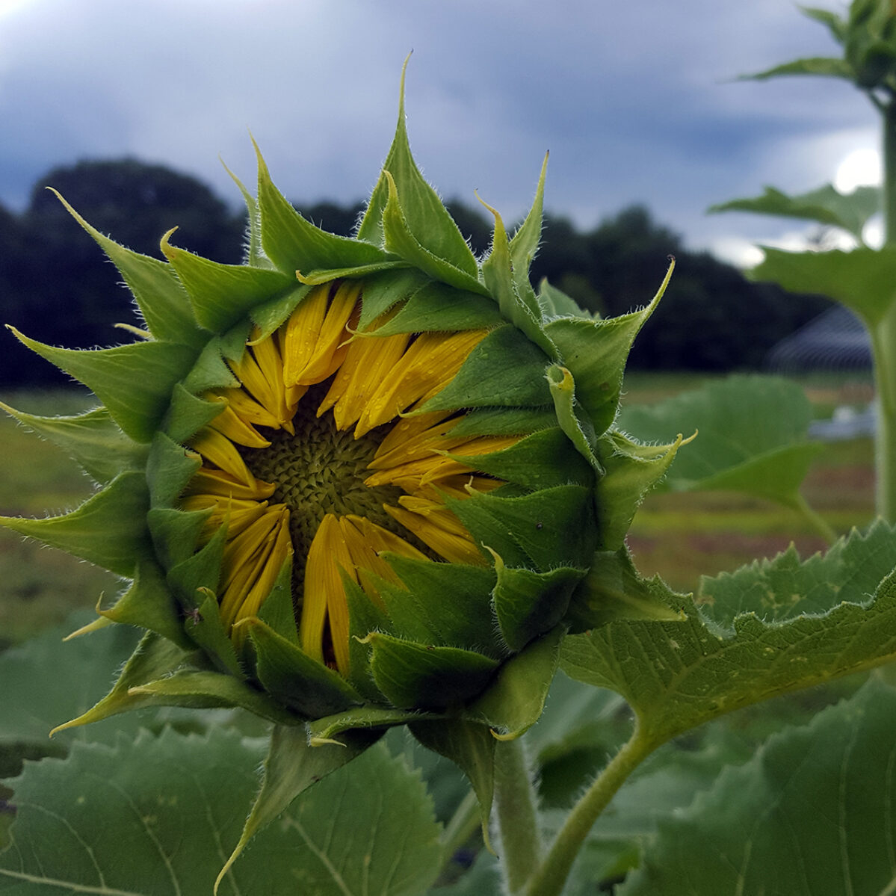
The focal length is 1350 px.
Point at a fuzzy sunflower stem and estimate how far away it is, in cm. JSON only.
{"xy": [516, 814], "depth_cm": 29.7}
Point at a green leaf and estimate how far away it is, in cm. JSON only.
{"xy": [415, 205], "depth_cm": 27.1}
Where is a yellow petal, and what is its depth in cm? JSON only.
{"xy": [438, 536], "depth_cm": 25.5}
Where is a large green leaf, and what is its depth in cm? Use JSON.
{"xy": [734, 436], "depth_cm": 50.1}
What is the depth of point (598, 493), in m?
0.257
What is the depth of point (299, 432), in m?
0.266
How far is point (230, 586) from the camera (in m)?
0.261
